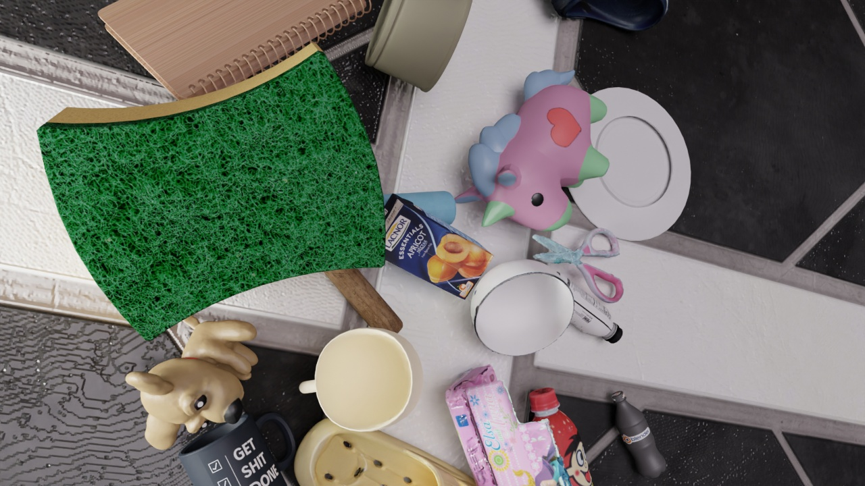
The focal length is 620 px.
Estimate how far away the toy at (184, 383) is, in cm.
57.0
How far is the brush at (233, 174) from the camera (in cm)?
54.1
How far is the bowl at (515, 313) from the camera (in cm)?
69.6
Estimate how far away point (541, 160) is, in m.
0.661
